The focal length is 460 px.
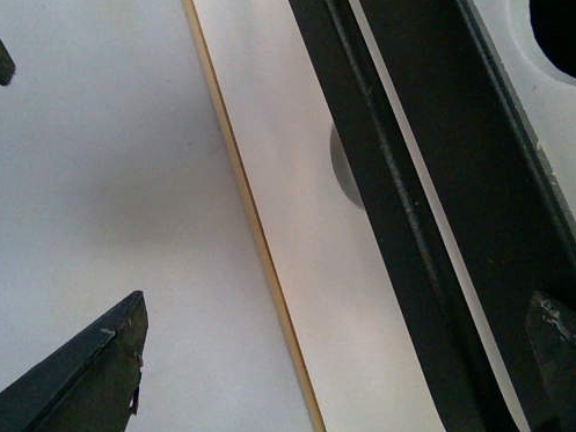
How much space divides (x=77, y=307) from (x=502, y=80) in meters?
0.194

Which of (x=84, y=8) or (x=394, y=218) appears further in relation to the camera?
(x=84, y=8)

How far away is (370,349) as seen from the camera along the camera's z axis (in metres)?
0.175

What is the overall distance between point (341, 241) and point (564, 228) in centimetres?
9.1

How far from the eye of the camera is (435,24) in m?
0.108

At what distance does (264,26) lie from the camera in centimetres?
19.4

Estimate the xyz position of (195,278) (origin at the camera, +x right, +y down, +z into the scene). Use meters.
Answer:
(-0.047, 0.031, 0.234)

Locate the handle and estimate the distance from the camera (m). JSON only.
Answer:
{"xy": [394, 219], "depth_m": 0.093}

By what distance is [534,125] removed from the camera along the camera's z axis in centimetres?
10.0

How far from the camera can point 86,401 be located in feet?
0.258

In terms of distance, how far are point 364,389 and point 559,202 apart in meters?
0.118

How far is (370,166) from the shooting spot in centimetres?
9.7

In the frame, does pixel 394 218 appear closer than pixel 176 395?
Yes

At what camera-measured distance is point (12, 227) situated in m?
0.209

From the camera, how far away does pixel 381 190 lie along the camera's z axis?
9.5 cm

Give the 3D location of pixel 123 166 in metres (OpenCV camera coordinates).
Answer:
(-0.085, -0.026, 0.237)

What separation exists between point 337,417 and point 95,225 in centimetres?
14.5

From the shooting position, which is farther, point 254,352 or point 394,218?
point 254,352
